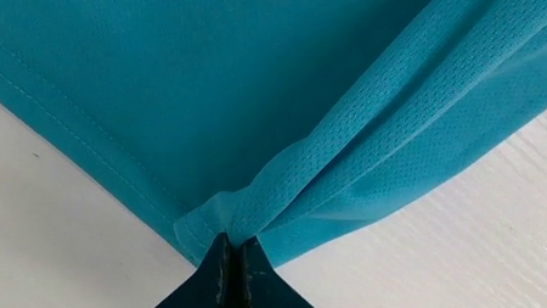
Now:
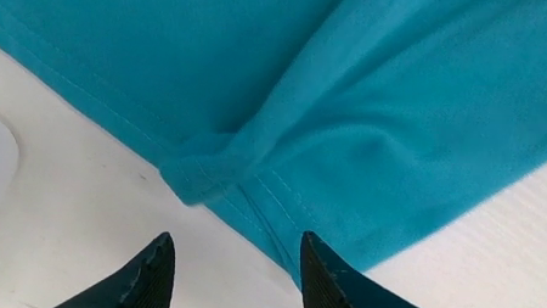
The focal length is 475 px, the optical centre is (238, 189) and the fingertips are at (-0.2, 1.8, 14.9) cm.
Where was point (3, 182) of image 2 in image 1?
out of view
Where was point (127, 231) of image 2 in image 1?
[17, 216]
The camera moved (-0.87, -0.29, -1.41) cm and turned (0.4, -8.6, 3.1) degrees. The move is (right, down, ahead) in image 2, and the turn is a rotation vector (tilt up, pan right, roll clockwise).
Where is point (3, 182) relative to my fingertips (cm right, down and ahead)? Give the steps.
In image 1: out of view, so can't triangulate
Depth by eye ≈ 20.1 cm
Right of the camera = (x − centre x) × depth / focal length = (3 − 238) × 20.1 / 475 = -9.9 cm
Down from the camera = (y − centre y) × depth / focal length = (182 − 189) × 20.1 / 475 = -0.3 cm
Offset = (right, down, depth) − fingertips = (-9.9, -0.3, 20.1) − (-0.2, 1.8, 14.9) = (-9.7, -2.1, 5.2) cm
Between the fingers? no
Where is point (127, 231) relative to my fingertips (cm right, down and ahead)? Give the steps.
In image 1: (17, 216)
Lens distortion: small
Corrected for the turn = (17, 216) rotated by (-0.4, 8.6, -3.1) degrees = (100, 227)
Disparity in x = 100 − 127 = -27 px
Pixels from centre = 100 − 238 = -138 px
Depth = (focal length × move right − pixels from centre × move ahead) / disparity = (475 × (-0.87) − (-138) × (-1.41)) / (-27) = (-413.25 − 194.58) / (-27) = -607.83 / (-27) = 22.5 cm
Right of the camera = (x − centre x) × depth / focal length = (127 − 238) × 22.5 / 475 = -5.3 cm
Down from the camera = (y − centre y) × depth / focal length = (231 − 189) × 22.5 / 475 = 2.0 cm
Offset = (right, down, depth) − fingertips = (-5.3, 2.0, 22.5) − (-0.2, 1.8, 14.9) = (-5.1, 0.2, 7.6) cm
Between the fingers? no
